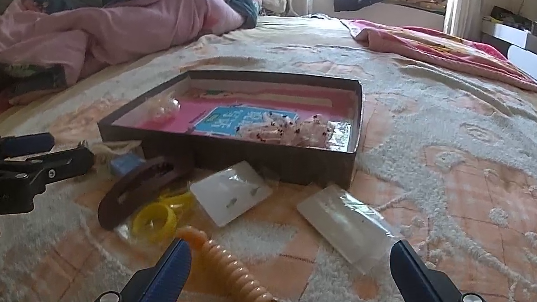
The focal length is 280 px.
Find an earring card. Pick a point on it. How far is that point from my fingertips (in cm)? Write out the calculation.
Where the fingertips would meet: at (292, 245), depth ≈ 12.9 cm
Earring card: at (232, 197), depth ≈ 21.4 cm
Ahead = object depth - fingertip depth = 21.4 - 12.9 = 8.5 cm
Right of the fingertips ≈ -4.6 cm
Down from the fingertips ≈ -1.4 cm
Straight-line distance = sqrt(ahead^2 + right^2 + down^2) = sqrt(8.5^2 + (-4.6)^2 + (-1.4)^2) = 9.8 cm
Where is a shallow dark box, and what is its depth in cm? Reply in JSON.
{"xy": [230, 155], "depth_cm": 25.0}
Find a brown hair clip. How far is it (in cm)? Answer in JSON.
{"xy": [139, 189], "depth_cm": 20.6}
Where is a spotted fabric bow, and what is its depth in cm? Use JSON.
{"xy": [296, 133], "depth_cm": 24.1}
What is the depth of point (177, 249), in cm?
10.2
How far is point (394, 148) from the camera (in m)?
0.313
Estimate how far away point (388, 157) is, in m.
0.295
